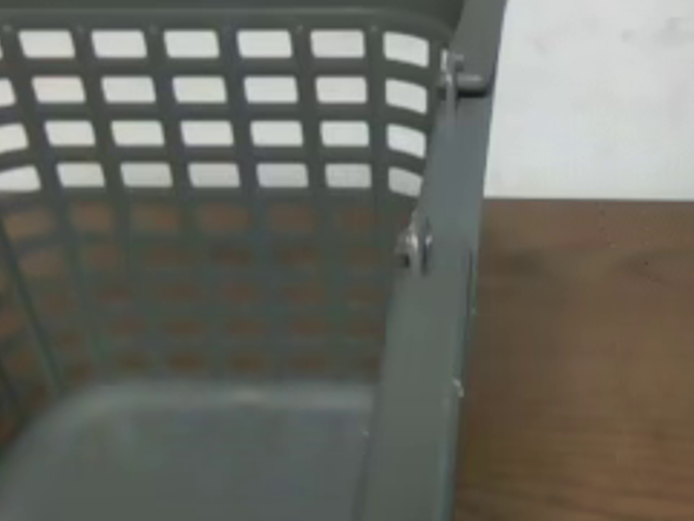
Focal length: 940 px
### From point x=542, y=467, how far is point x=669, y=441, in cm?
7.6 centimeters.

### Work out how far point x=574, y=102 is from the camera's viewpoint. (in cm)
69.9 centimeters.

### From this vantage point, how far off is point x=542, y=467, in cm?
51.1 centimeters.

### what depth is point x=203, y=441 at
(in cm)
52.7 centimeters.

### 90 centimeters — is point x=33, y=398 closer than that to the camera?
Yes.

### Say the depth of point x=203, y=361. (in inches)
21.5 inches.

